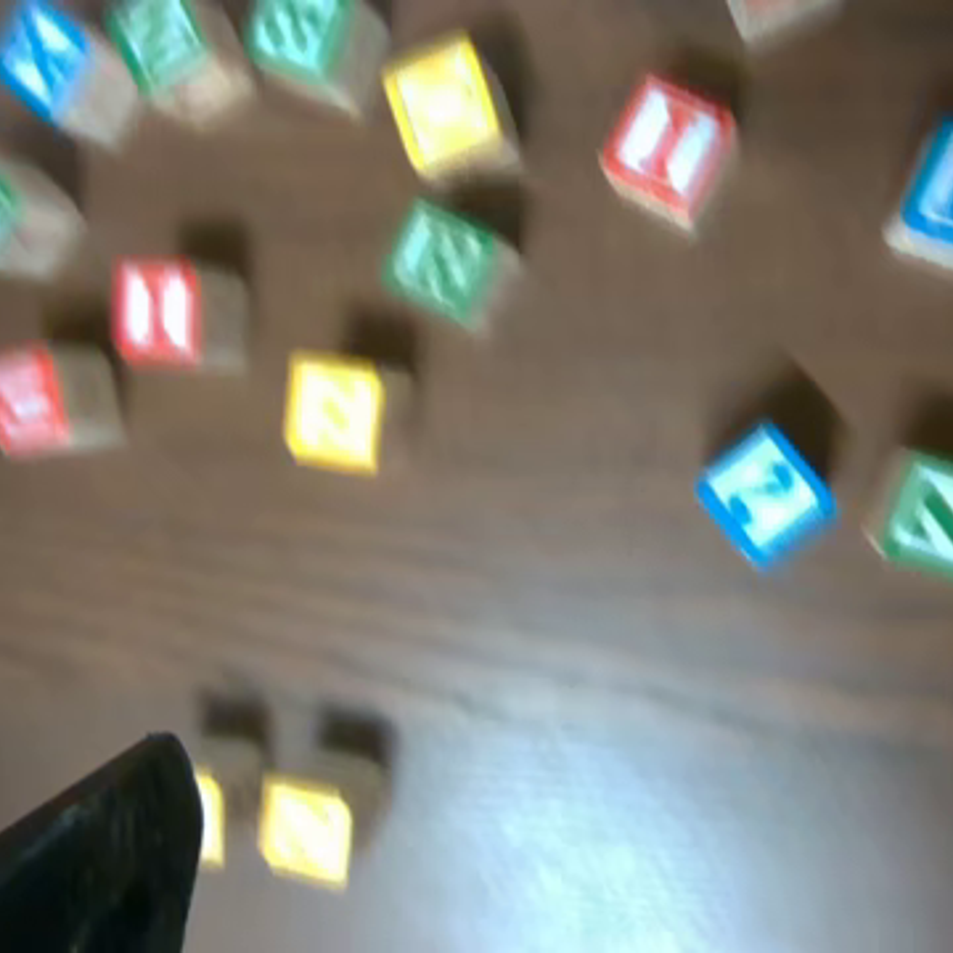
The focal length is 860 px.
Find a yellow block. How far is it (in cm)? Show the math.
Position in the image: (334, 408)
Edge pixels: (328, 467), (340, 359)
Size in the image = sqrt((340 - 328)**2 + (467 - 359)**2) = 109 px
Actual size ~ 3.5 cm
Depth = focal length * actual size / size in the image = 860 * 3.5 / 109 = 27.6 cm
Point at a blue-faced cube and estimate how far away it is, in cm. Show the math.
Position in the image: (763, 493)
Edge pixels: (728, 452), (802, 541)
Size in the image = sqrt((802 - 728)**2 + (541 - 452)**2) = 116 px
Actual size ~ 3.3 cm
Depth = focal length * actual size / size in the image = 860 * 3.3 / 116 = 24.5 cm
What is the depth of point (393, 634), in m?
0.309
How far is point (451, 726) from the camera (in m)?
0.308
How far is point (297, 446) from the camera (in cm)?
28.0
